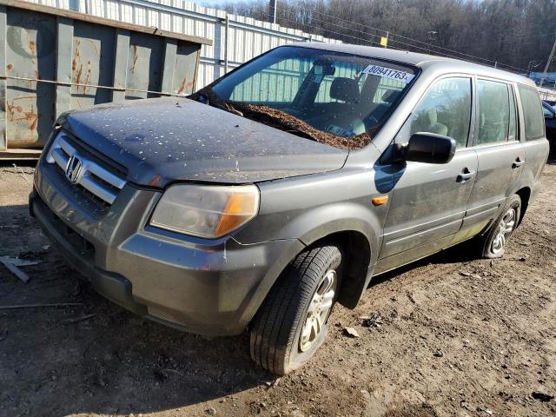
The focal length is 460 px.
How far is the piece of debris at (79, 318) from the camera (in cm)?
278.9
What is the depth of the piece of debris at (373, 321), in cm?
336.0
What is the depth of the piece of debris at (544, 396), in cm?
281.1
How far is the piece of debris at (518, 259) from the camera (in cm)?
503.9
